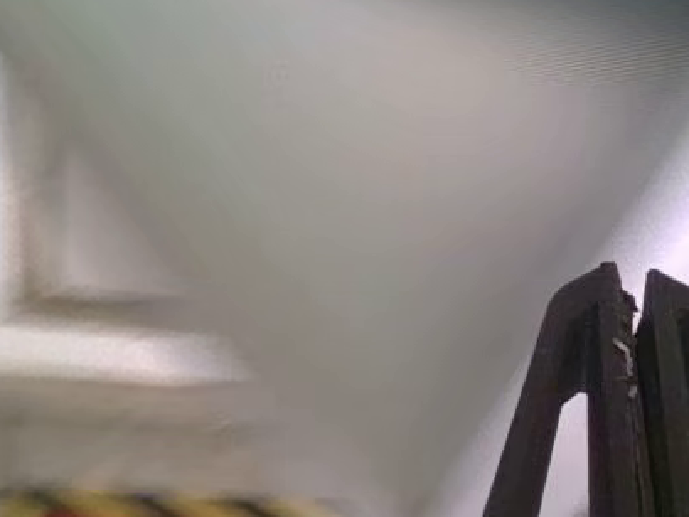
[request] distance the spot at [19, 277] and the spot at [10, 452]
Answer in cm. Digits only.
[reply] 27.7
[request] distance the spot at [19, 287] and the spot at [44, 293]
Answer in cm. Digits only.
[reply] 2.9
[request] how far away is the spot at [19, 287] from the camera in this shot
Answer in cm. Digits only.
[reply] 118.6
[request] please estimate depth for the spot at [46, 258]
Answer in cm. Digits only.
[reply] 115.3
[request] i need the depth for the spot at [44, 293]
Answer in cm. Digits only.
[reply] 120.7
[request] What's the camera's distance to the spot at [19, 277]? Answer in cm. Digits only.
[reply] 116.9
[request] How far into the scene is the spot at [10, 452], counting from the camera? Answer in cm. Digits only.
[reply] 134.3
